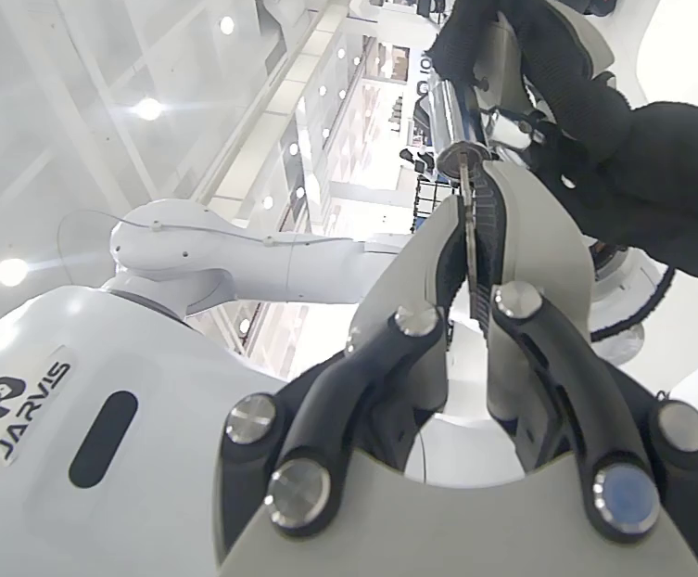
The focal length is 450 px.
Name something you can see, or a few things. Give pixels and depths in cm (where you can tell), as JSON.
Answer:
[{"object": "small silver lock", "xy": [450, 121]}, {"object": "key", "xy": [470, 217], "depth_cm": 11.3}]

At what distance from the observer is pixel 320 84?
533.1cm

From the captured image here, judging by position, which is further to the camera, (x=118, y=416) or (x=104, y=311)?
(x=104, y=311)

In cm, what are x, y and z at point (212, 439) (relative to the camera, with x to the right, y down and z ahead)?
(-11.1, 12.4, 43.6)

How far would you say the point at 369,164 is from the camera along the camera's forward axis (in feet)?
18.033

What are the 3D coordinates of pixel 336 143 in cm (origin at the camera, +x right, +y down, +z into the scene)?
(-15.6, -179.6, 554.3)

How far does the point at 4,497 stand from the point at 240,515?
0.367m

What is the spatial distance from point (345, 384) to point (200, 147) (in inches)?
207.58

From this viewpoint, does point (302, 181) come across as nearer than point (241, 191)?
No

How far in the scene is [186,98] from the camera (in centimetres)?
450.6

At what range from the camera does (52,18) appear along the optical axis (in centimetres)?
319.9

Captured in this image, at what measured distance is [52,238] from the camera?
385.7 centimetres

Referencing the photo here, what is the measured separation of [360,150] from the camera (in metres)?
5.490

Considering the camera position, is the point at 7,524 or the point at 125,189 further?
the point at 125,189

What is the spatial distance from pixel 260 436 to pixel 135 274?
535 millimetres

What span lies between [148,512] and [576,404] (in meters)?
0.399

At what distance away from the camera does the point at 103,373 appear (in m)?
0.417

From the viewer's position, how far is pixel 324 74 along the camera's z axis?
5.299 m
